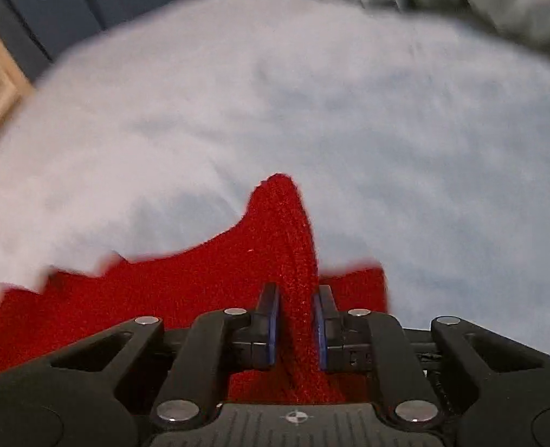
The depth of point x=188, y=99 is 56.0 centimetres.
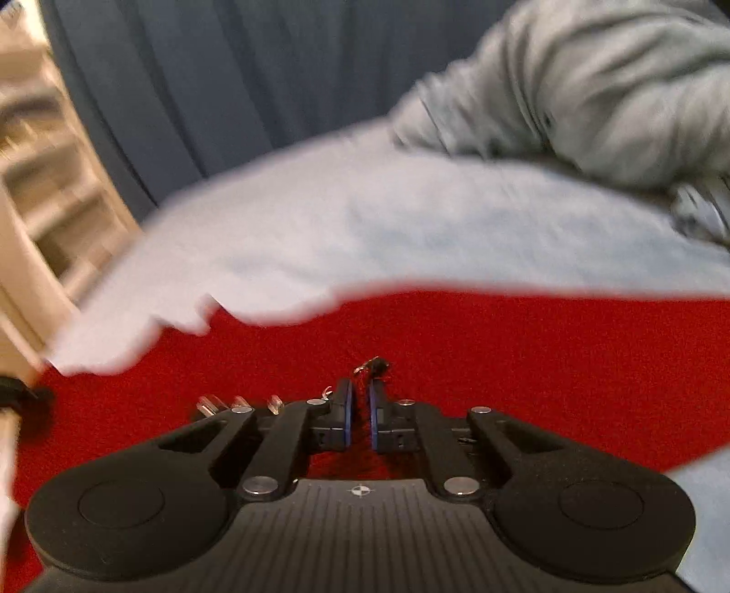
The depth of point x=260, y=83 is 88.0 centimetres.
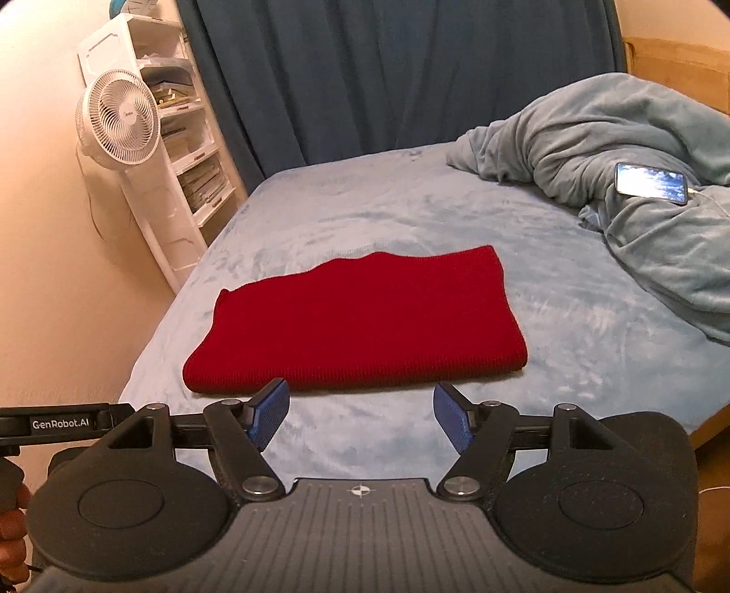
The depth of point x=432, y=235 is 75.1 centimetres.
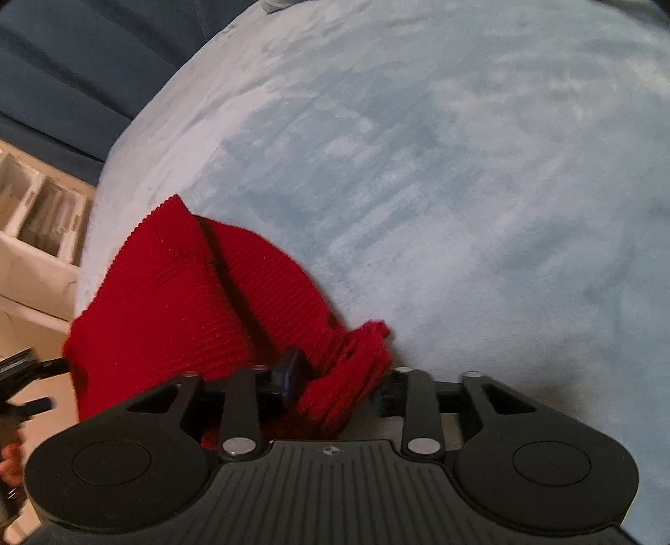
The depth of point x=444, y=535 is 3.4 centimetres.
